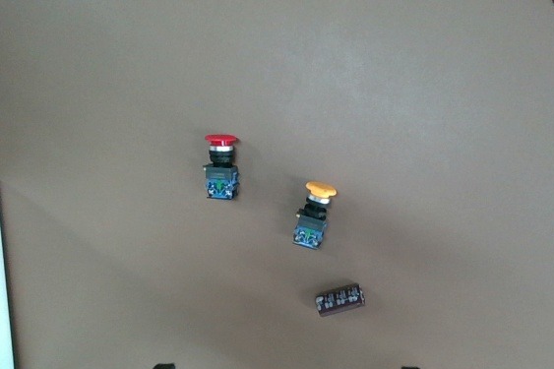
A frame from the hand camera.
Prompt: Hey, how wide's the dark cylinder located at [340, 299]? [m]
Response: approx. 0.033m

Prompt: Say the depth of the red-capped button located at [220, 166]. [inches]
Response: approx. 18.6in

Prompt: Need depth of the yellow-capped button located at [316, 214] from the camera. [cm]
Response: approx. 47.3cm

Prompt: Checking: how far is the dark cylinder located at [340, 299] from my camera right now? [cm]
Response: approx. 50.5cm

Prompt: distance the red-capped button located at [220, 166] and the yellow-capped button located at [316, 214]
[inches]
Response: approx. 5.2in

